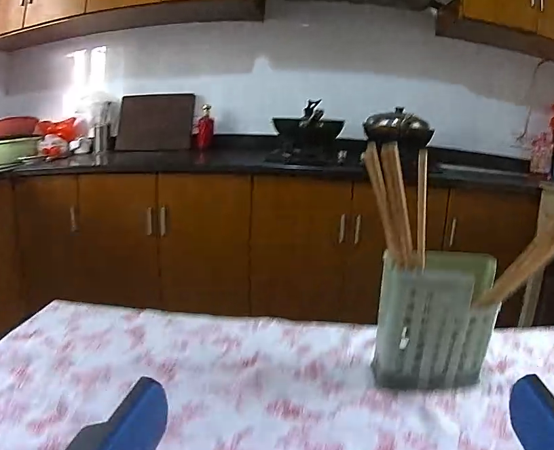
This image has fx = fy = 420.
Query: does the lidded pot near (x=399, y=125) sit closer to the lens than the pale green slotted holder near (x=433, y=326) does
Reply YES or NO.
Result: NO.
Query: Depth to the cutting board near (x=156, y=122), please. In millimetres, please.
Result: Depth: 2042 millimetres.
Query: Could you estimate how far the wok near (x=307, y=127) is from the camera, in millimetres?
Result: It's 1652 millimetres away.
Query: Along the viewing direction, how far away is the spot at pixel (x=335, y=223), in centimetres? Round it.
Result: It's roughly 157 centimetres from the lens.
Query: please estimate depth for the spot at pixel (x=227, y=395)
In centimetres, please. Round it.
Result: 41 centimetres, roughly.
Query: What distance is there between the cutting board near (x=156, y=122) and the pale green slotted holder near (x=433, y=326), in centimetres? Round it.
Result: Just about 193 centimetres.
